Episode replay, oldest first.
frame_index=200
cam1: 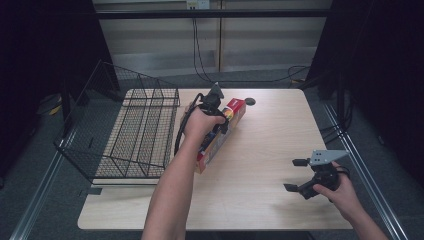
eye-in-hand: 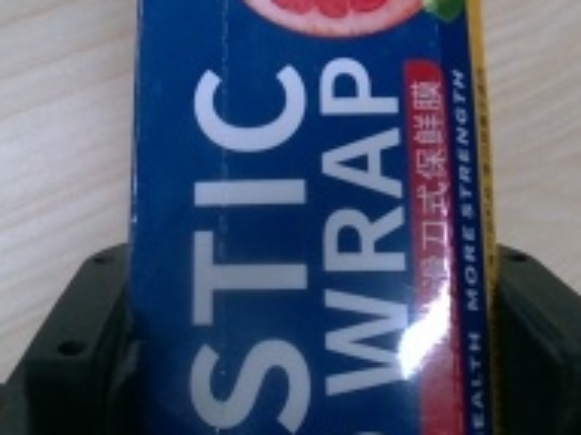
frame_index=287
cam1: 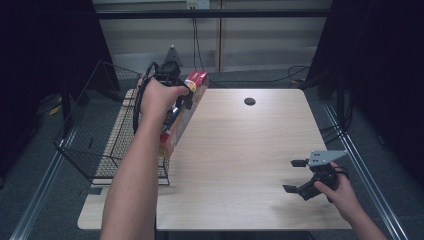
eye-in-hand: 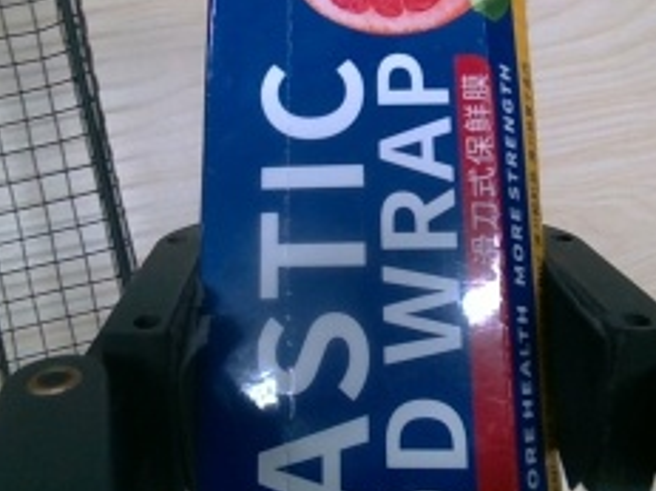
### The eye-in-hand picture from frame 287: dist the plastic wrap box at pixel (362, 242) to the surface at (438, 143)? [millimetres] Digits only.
18

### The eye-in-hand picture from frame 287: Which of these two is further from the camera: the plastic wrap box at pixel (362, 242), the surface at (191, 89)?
surface at (191, 89)

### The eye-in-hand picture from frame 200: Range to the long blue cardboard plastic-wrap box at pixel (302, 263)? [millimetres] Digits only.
84

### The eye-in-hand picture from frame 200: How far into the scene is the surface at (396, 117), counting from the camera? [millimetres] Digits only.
89

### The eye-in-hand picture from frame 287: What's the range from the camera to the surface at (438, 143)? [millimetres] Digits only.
87

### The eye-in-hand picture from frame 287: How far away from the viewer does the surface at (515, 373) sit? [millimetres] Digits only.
81

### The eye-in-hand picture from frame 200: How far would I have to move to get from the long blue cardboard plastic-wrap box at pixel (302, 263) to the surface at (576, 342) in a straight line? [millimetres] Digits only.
32

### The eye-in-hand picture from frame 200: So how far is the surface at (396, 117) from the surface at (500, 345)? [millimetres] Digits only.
32

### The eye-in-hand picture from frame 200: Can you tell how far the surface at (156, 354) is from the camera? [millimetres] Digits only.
81

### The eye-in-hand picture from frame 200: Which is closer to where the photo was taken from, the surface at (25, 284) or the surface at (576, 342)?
surface at (576, 342)

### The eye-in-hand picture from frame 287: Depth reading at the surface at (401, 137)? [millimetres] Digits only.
88

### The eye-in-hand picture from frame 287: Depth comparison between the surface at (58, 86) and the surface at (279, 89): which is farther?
surface at (58, 86)

